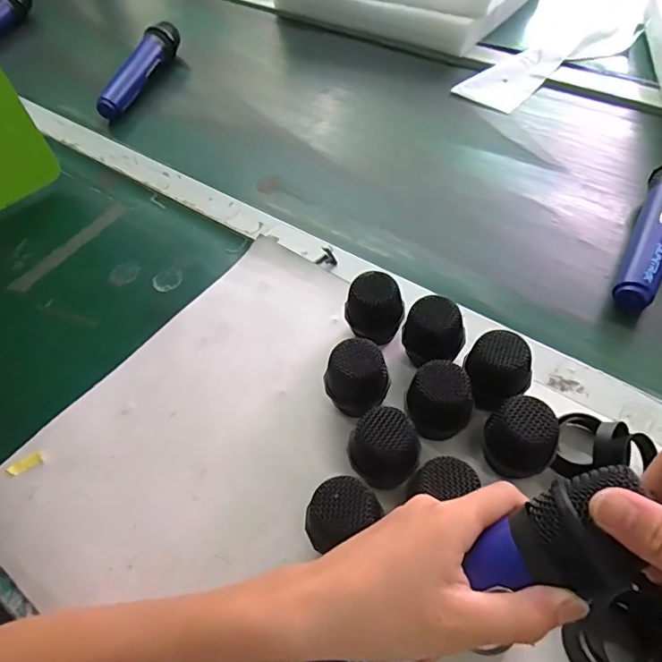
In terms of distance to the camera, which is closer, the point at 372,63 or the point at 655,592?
the point at 655,592

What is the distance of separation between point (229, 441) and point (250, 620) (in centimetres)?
17.0

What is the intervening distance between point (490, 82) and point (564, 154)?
158 mm

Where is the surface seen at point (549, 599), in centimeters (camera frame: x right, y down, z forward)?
(9.8, 12.1, 22.6)

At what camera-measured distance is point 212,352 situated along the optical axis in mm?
442

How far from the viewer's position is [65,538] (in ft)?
1.179

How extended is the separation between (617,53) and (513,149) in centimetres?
25.9

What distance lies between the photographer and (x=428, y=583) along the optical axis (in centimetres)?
23.2

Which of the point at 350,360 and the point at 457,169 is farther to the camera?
the point at 457,169

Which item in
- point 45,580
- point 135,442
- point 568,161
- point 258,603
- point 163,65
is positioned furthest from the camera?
point 163,65

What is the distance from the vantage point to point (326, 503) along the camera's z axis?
0.306 m

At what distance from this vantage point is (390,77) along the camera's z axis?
0.761 m

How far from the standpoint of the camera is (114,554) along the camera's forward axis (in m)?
0.350

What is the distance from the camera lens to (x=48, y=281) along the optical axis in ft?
1.678

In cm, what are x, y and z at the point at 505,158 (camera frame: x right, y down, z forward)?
(20.8, -20.5, 60.0)

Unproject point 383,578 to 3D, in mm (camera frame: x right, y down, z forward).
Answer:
(24, 115, 235)

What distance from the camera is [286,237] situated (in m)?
0.521

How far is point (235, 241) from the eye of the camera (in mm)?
524

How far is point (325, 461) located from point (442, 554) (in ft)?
0.485

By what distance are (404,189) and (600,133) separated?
0.253 m

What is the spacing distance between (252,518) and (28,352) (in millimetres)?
282

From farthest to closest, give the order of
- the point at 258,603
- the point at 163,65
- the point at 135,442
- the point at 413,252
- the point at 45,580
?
1. the point at 163,65
2. the point at 413,252
3. the point at 135,442
4. the point at 45,580
5. the point at 258,603
